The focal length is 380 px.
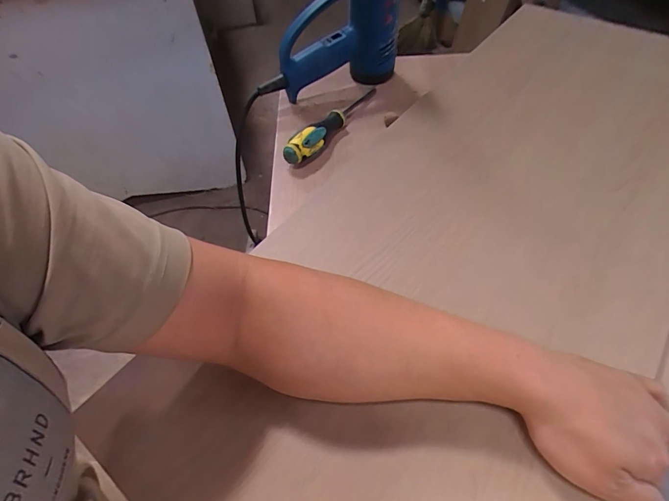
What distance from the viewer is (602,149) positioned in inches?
18.27

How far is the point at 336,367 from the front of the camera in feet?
0.850

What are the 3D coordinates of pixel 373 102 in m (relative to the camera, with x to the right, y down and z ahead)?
(0.060, -0.228, 0.580)

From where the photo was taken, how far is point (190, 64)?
1.302 meters

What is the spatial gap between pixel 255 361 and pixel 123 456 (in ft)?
0.431

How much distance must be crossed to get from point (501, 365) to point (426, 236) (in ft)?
0.565

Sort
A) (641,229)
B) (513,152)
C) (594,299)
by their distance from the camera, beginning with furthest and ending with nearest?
1. (513,152)
2. (641,229)
3. (594,299)

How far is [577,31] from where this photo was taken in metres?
0.608

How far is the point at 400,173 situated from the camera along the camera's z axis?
46.8 cm

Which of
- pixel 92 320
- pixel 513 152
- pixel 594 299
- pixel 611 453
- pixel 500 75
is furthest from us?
pixel 500 75

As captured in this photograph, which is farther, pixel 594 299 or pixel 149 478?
pixel 594 299

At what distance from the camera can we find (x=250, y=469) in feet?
0.909

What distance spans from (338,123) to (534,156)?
25.8 centimetres

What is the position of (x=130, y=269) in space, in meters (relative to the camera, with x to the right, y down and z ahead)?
(-0.115, 0.011, 0.213)

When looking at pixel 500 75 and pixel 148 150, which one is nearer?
pixel 500 75

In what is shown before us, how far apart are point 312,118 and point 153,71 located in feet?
3.580

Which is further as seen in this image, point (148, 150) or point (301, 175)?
point (148, 150)

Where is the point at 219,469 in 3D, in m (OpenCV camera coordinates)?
(-0.085, 0.161, 0.278)

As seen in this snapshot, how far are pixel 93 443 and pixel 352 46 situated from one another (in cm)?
56.8

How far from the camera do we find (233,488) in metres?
0.270

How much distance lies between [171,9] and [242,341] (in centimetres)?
125.3

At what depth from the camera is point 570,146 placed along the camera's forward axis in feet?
1.530

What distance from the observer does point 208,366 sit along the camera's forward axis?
31.7cm
